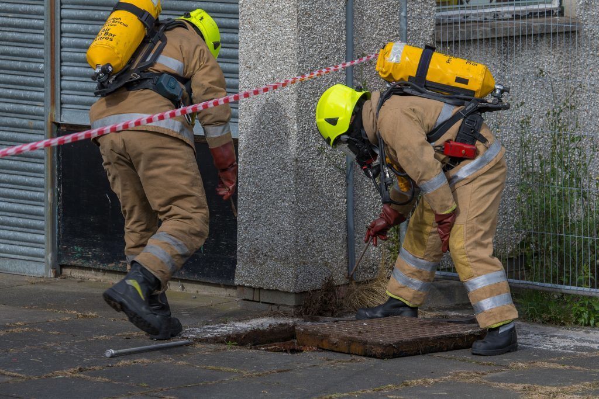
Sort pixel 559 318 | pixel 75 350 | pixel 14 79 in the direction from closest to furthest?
pixel 75 350, pixel 559 318, pixel 14 79

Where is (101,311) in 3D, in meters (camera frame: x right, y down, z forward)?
(-1.30, 0.74, 12.27)

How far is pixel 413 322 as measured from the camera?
11047mm

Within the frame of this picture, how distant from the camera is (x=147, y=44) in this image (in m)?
10.4

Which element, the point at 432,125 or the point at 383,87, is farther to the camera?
the point at 383,87

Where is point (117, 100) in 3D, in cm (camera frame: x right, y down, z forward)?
(-101, -55, 1041)

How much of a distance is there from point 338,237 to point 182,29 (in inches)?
97.7

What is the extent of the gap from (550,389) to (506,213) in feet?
15.7

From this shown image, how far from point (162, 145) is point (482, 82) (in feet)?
5.86

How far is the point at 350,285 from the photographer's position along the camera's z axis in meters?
12.8

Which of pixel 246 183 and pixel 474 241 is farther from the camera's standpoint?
pixel 246 183

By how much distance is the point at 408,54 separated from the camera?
34.3 ft

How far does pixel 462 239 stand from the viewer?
33.3 ft

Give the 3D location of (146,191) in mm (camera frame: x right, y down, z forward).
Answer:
(-849, -45, 10383)

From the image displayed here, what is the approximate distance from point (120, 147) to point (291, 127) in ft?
6.76

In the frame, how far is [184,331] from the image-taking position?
11.0 m

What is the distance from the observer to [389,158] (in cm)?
1048

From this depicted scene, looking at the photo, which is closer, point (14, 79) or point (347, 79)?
point (347, 79)

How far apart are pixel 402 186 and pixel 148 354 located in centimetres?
191

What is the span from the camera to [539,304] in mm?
12148

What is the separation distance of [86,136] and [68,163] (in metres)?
4.79

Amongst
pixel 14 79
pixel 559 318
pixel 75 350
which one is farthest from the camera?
pixel 14 79

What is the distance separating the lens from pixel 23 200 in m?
15.3
